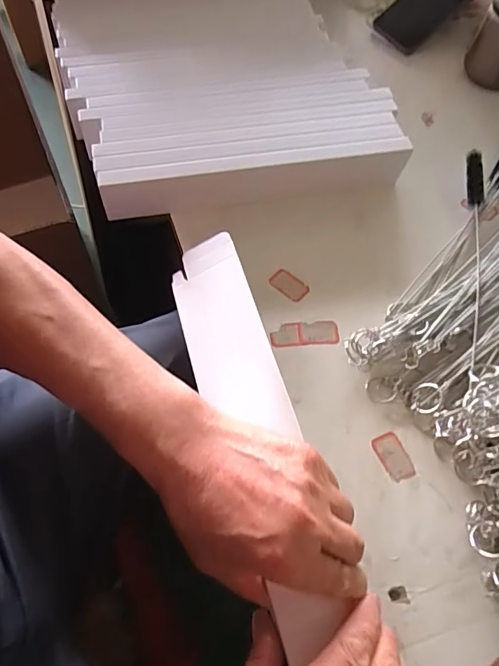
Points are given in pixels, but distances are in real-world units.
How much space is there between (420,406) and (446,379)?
0.032m

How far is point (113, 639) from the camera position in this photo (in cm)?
46.9

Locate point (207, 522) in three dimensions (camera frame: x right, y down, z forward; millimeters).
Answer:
(-24, 104, 251)

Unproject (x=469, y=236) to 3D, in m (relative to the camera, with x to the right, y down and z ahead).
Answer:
(0.215, -0.095, 0.474)

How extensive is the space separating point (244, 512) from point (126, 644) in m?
0.351

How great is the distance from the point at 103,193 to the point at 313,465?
0.310 metres

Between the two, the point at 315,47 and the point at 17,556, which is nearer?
the point at 17,556

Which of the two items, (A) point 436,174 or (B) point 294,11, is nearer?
(A) point 436,174

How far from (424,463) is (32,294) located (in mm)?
315

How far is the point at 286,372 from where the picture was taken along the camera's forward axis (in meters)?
0.396

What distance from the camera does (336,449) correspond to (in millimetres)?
377

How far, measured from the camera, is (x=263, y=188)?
464mm

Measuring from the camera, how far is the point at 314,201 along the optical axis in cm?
49.0

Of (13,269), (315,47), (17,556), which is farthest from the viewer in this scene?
(315,47)

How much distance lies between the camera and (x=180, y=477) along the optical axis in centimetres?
25.8

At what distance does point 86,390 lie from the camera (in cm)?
26.8

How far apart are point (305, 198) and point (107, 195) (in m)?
0.200

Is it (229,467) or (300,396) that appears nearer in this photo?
(229,467)

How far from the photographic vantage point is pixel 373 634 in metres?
0.262

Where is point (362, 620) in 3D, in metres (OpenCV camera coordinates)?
(0.063, 0.162, 0.265)

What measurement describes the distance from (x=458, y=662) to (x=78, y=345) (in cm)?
31.9

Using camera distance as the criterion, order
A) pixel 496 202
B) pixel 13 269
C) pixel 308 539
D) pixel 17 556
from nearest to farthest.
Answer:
1. pixel 308 539
2. pixel 13 269
3. pixel 17 556
4. pixel 496 202

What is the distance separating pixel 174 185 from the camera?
43.5cm
